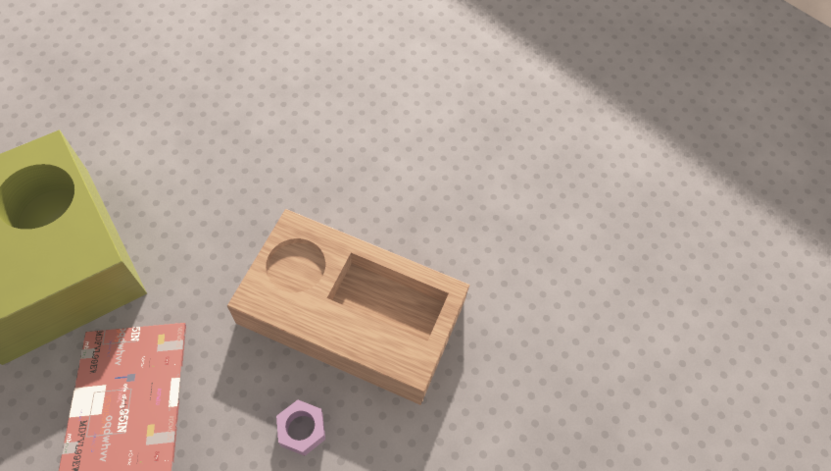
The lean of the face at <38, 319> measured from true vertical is 0 degrees.
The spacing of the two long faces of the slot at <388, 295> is 1.3 in.
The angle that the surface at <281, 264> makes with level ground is 0 degrees.
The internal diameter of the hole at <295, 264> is 1.4 in.
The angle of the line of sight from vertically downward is 28 degrees.
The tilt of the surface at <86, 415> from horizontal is 11 degrees.
